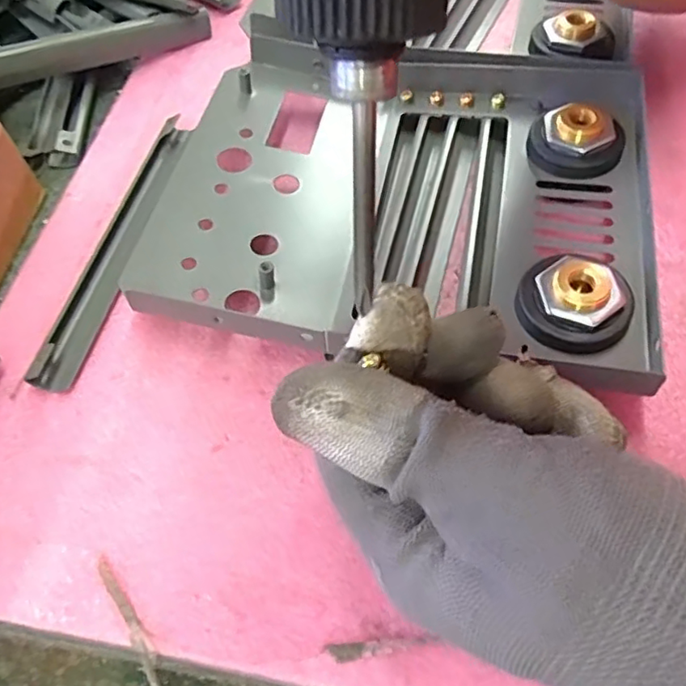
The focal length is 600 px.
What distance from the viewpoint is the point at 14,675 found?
18.0 cm

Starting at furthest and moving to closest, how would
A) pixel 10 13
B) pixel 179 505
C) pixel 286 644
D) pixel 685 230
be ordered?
pixel 10 13 > pixel 685 230 > pixel 179 505 > pixel 286 644

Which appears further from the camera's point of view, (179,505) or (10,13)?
(10,13)

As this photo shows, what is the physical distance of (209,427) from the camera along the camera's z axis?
0.213 metres

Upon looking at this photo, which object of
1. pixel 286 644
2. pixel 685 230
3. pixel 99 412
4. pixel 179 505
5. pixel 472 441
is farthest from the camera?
pixel 685 230

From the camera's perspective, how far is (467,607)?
0.128m

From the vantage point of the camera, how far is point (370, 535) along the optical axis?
0.479ft

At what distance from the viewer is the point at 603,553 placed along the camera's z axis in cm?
11.0

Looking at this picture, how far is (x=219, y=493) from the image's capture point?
7.87 inches

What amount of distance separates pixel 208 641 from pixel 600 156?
22.8 centimetres

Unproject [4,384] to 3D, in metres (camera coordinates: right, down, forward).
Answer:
(-0.129, 0.016, 0.228)

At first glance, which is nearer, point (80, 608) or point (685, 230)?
point (80, 608)

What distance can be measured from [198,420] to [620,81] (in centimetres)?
22.7

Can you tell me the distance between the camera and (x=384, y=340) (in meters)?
0.147

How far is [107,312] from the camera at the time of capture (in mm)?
241

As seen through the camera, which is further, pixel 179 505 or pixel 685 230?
pixel 685 230

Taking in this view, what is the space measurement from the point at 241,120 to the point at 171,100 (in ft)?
0.237

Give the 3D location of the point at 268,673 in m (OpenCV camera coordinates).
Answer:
(-0.021, 0.094, 0.171)

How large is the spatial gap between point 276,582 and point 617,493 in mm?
110

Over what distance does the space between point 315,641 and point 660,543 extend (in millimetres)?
106

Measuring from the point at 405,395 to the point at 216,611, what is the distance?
0.323 feet

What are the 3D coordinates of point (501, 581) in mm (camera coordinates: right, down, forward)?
(31, 47, 118)

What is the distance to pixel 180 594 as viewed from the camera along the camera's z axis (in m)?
0.185
